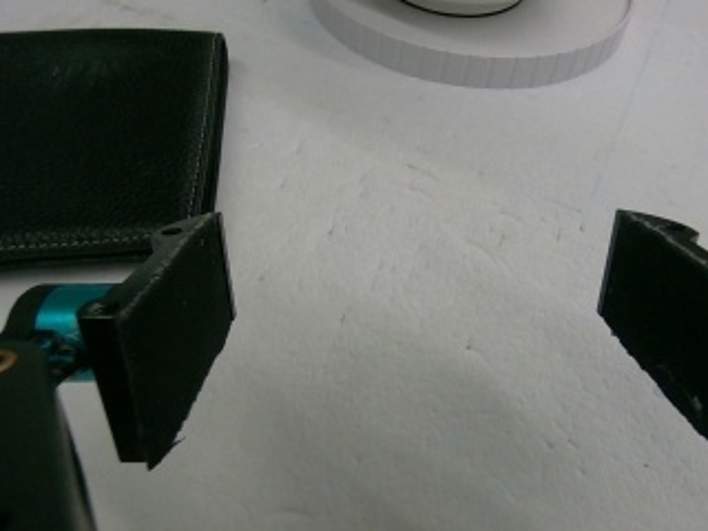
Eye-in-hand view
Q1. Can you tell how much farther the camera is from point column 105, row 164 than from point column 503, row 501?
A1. 41 mm.

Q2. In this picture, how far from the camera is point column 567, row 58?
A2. About 207 mm from the camera.

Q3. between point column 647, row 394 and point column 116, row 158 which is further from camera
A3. Point column 116, row 158 is farther.

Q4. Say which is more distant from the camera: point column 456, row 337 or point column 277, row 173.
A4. Point column 277, row 173 sits farther back.

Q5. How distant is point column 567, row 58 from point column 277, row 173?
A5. Somewhere around 138 mm.

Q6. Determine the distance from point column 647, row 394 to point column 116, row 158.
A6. roughly 173 mm

